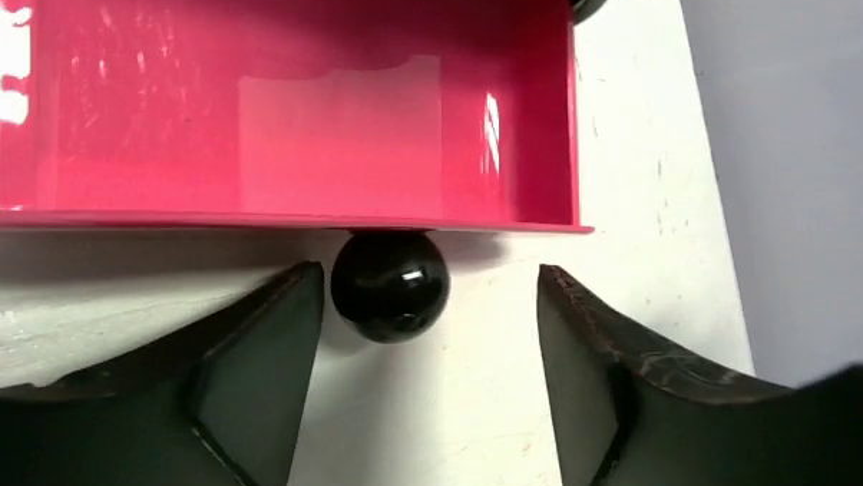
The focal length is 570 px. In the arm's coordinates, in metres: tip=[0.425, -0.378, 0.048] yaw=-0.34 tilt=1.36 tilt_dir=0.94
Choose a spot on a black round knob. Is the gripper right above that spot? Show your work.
Black round knob: pixel (390, 275)
Spot straight below the gripper: (427, 276)
Error right in the image ≈ -0.015 m
Error up in the image ≈ -0.002 m
Image right, in the arm's axes = (cos(yaw), sin(yaw)) = (cos(-0.34), sin(-0.34)) = (0.943, -0.333)
Image up, in the arm's axes = (-sin(yaw), cos(yaw)) = (0.333, 0.943)
Move = error right × image right + error up × image up = -0.015 × (0.943, -0.333) + (-0.002) × (0.333, 0.943) = (-0.015, 0.003) m
Goal = tip + move = (0.425, -0.378) + (-0.015, 0.003) = (0.410, -0.375) m
Distance to move = √((-0.015)² + 0.003²) = 0.015 m
Lined up (within 0.02 m)? 0.015 < 0.02, so yes
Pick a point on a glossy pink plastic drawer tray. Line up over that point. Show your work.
Glossy pink plastic drawer tray: pixel (284, 43)
Spot straight below the gripper: (427, 276)
Error right in the image ≈ -0.039 m
Error up in the image ≈ 0.059 m
Image right, in the arm's axes = (cos(yaw), sin(yaw)) = (cos(-0.34), sin(-0.34)) = (0.943, -0.333)
Image up, in the arm's axes = (-sin(yaw), cos(yaw)) = (0.333, 0.943)
Move = error right × image right + error up × image up = -0.039 × (0.943, -0.333) + 0.059 × (0.333, 0.943) = (-0.017, 0.069) m
Goal = tip + move = (0.425, -0.378) + (-0.017, 0.069) = (0.408, -0.309) m
Distance to move = √((-0.017)² + 0.069²) = 0.071 m
Lined up before the move (within 0.02 m)? 0.071 ≥ 0.02, so no
